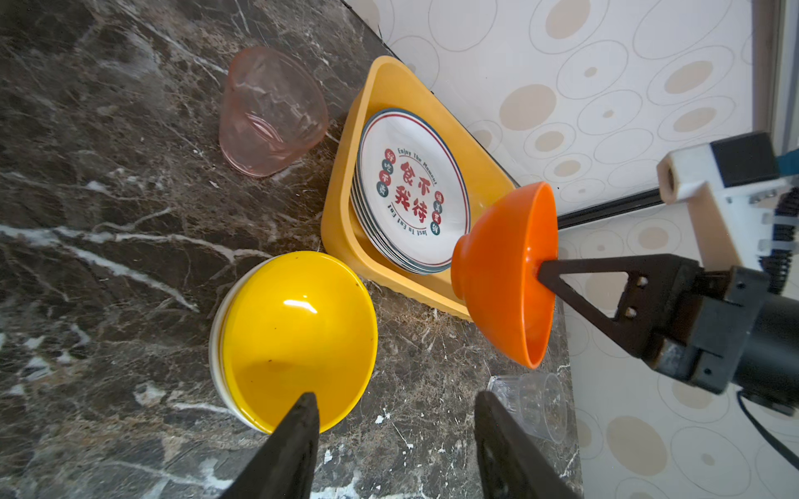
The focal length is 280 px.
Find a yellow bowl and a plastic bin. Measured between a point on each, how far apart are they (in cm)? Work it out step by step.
Yellow bowl: at (298, 342), depth ≈ 21.9 cm
Plastic bin: at (392, 89), depth ≈ 35.0 cm
Gap in the image plane ≈ 26.6 cm
Depth gap = 35.0 - 21.9 = 13.1 cm
Total distance = √(gap in the image plane² + depth gap²) = √(26.6² + 13.1²) = 29.7 cm
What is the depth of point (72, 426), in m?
0.162
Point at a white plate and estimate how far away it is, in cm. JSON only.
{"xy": [409, 177], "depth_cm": 36.9}
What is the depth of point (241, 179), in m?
0.254
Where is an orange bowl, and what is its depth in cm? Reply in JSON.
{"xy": [512, 240], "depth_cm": 15.9}
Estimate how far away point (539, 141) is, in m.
0.639
